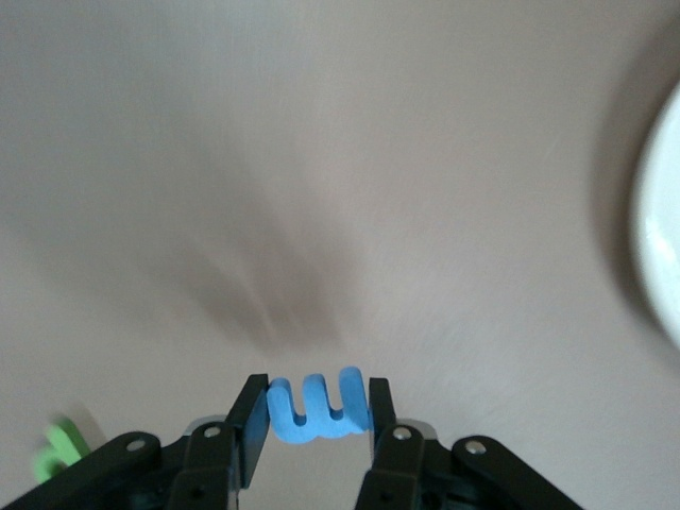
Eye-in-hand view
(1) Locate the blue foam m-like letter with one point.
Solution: (317, 405)
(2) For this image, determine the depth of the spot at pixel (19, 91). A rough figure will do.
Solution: around 18 cm
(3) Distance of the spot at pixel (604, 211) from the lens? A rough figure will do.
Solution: around 20 cm
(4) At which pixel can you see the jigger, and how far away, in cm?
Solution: not visible
